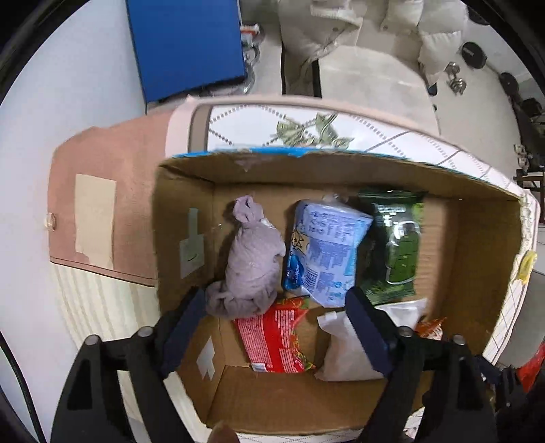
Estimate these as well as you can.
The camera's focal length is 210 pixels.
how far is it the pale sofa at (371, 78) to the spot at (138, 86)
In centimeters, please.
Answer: 71.3 centimeters
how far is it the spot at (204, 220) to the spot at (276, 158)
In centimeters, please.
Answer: 10.6 centimeters
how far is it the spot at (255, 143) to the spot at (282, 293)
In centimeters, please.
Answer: 16.3 centimeters
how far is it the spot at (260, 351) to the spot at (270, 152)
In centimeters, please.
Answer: 19.0 centimeters
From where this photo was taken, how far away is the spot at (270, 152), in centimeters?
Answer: 9.8 centimeters
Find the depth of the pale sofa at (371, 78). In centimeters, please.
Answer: 46.5 centimeters
